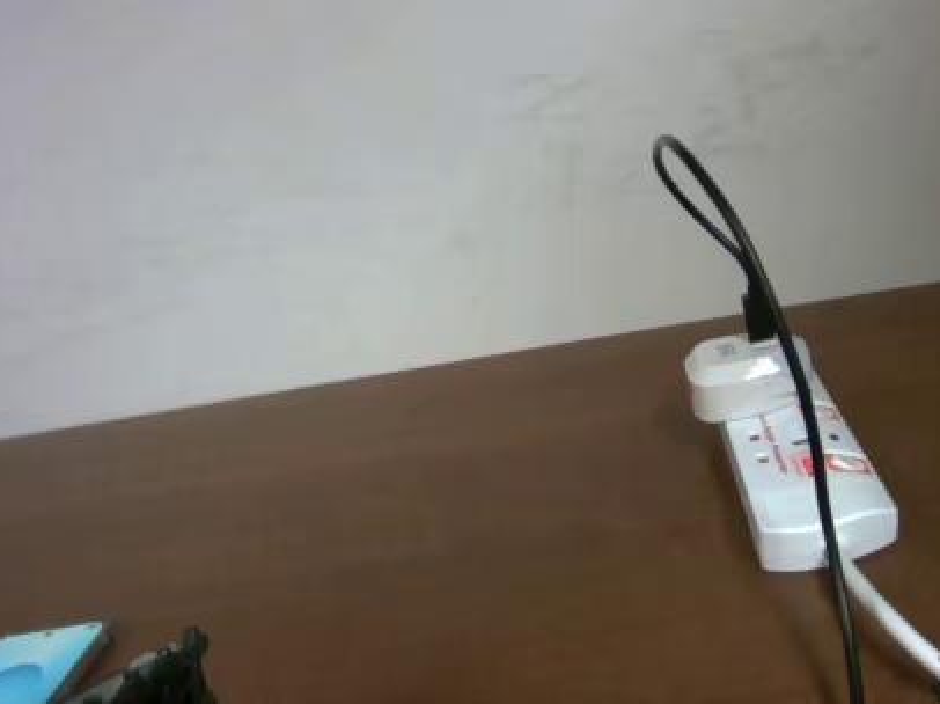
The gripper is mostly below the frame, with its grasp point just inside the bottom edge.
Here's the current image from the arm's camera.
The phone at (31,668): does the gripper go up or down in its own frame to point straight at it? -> down
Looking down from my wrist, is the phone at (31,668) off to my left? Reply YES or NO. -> YES
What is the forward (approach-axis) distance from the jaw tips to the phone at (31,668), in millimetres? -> 215
